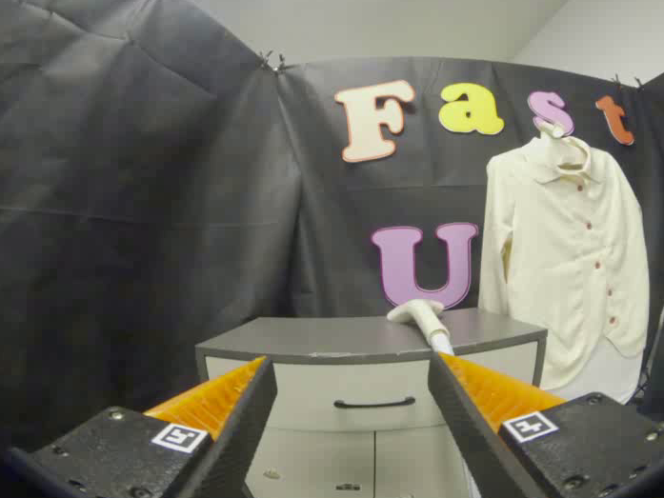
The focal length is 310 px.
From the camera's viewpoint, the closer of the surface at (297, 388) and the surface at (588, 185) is the surface at (297, 388).
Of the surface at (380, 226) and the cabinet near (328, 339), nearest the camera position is the cabinet near (328, 339).
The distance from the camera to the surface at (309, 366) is 39 cm.
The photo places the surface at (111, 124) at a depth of 39 cm.
